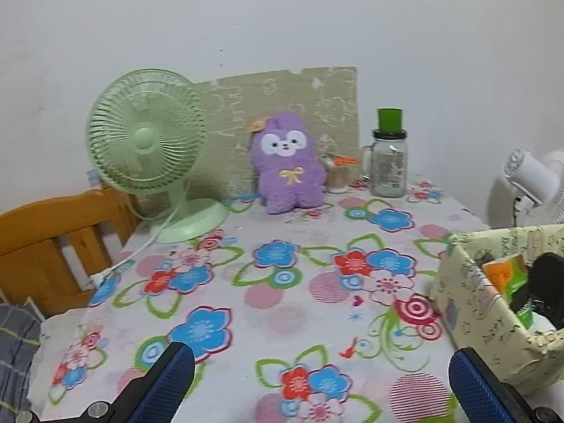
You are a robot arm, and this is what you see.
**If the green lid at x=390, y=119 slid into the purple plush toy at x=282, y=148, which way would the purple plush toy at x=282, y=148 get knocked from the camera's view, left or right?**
left

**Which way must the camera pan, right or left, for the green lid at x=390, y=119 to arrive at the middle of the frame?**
right

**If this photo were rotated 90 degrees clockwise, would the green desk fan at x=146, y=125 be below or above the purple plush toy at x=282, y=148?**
above

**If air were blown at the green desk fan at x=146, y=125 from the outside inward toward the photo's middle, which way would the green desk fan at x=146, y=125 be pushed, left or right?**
right

